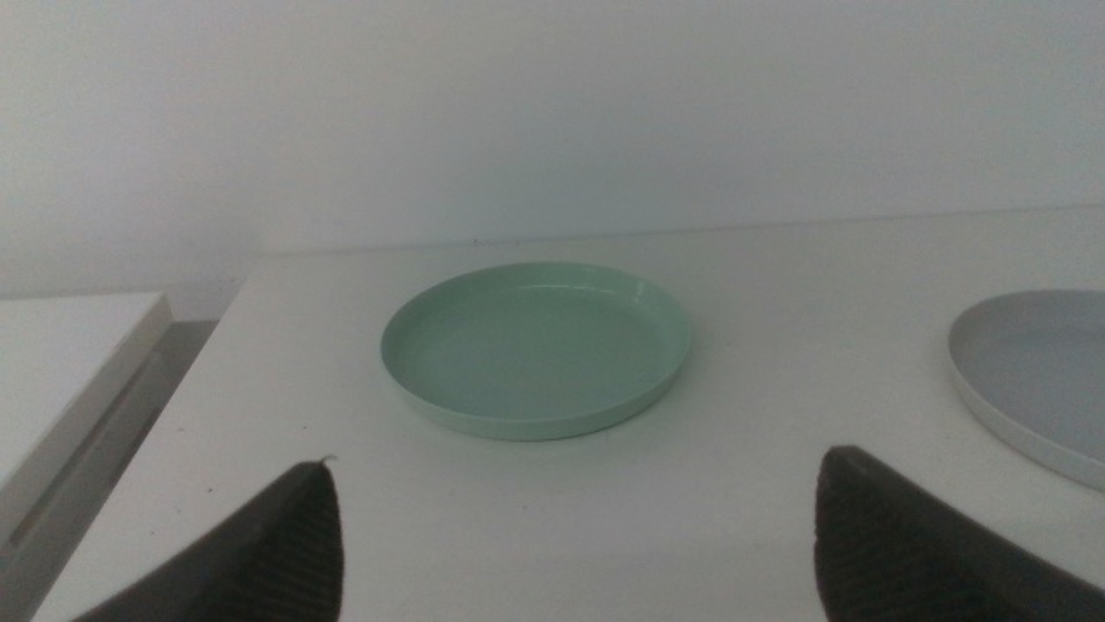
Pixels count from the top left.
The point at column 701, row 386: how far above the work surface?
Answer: 0 millimetres.
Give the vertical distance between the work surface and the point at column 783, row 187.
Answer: 31 millimetres.
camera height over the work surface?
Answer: 254 millimetres.
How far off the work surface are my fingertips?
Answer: 169 millimetres.
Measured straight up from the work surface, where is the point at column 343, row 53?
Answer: 153 millimetres.
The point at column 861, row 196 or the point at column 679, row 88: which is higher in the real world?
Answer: The point at column 679, row 88.
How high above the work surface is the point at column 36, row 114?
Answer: 122 millimetres.
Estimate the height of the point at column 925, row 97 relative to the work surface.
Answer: 97 millimetres.
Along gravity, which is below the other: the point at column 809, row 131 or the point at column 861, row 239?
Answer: The point at column 861, row 239.
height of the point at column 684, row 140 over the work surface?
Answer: 75 millimetres.
